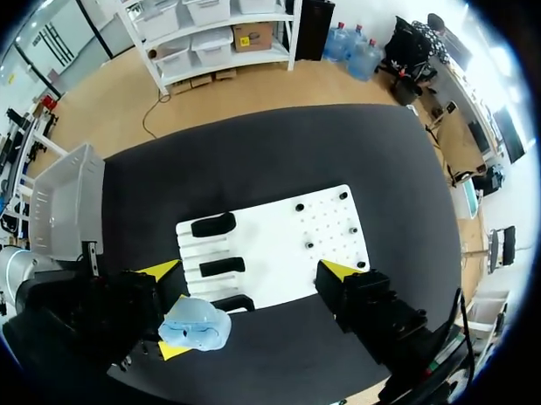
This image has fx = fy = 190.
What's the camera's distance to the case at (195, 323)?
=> ~86 millimetres.
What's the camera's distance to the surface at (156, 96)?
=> ~1238 millimetres.
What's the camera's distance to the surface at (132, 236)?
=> ~265 millimetres.
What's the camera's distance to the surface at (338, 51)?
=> ~1279 millimetres.
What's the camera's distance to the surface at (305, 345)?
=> ~241 millimetres.
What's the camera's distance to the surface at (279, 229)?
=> ~278 millimetres.
